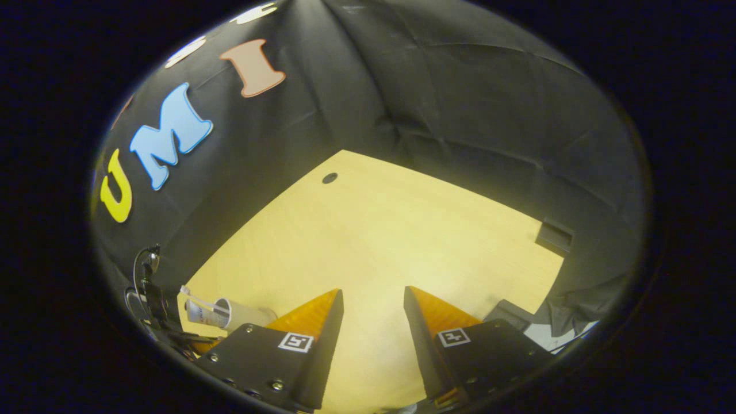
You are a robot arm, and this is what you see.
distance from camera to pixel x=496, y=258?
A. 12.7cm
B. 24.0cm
B. 24.0cm
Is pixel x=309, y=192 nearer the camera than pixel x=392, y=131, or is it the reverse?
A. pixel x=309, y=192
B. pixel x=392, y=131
A. pixel x=309, y=192
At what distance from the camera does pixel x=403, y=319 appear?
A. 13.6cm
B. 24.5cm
B. 24.5cm
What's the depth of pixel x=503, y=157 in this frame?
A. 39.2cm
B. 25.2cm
A. 39.2cm
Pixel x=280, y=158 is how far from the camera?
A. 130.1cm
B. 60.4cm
B. 60.4cm
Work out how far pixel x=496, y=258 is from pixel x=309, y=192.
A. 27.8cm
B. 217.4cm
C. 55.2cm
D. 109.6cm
C. 55.2cm
